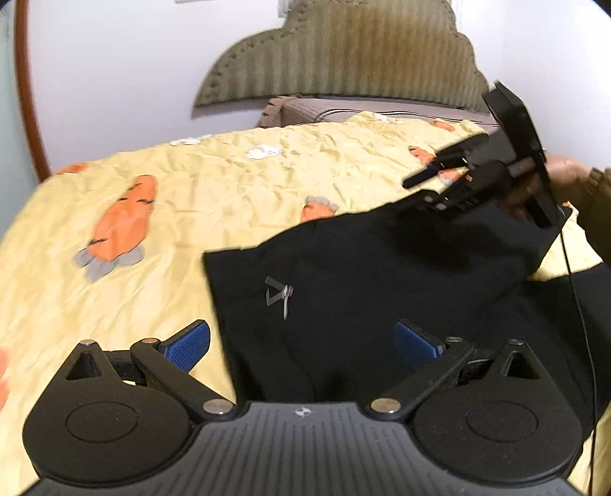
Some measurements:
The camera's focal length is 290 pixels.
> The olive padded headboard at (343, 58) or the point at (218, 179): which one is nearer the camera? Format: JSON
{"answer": "point at (218, 179)"}
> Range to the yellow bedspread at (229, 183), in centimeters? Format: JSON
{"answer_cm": 41.5}
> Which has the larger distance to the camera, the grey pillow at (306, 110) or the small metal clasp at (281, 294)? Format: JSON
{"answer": "grey pillow"}
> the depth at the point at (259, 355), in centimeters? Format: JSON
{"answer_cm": 21.1}
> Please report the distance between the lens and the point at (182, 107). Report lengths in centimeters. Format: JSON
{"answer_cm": 101.8}
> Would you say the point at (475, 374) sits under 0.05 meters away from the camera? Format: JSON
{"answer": false}
